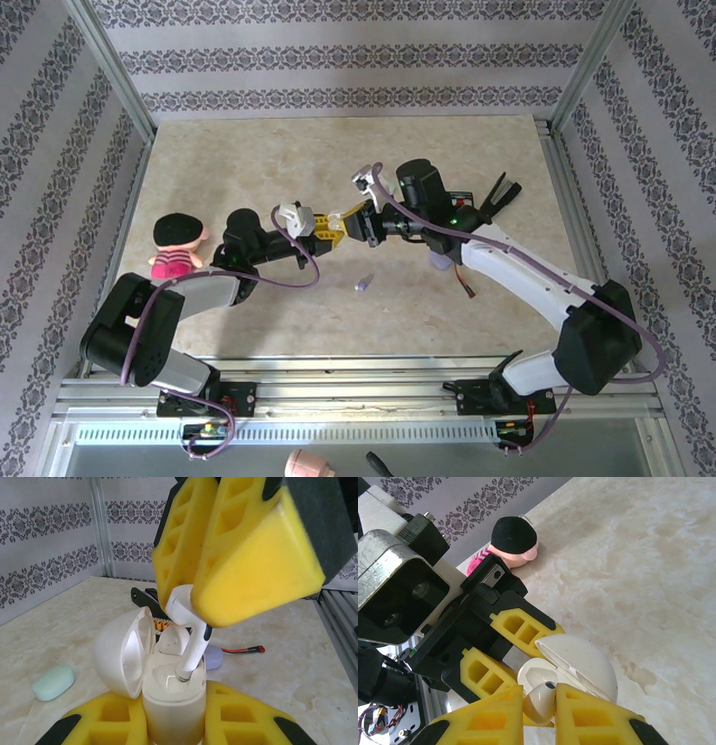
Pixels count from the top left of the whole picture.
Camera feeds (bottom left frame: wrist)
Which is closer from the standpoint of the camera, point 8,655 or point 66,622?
point 8,655

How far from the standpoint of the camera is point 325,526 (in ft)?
0.21

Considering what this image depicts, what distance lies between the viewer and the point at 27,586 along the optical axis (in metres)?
0.56

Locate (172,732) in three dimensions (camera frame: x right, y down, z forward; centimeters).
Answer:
(-0.1, 3.5, 6.4)

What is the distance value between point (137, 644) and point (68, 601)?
0.61 m

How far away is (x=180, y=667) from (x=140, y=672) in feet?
0.04

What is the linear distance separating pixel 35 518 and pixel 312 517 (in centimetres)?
66.8

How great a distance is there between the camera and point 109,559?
82.5 cm

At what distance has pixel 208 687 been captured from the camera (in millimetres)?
79

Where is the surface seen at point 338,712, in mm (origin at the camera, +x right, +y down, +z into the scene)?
(220, 135, 294)

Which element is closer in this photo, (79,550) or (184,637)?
(184,637)

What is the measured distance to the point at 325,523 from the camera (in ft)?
0.21

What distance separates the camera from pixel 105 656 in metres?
0.06

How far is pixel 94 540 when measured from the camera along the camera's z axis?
77.8 cm

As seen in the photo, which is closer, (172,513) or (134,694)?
(134,694)

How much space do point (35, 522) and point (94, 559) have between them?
0.24 meters

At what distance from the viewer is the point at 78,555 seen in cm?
71.4
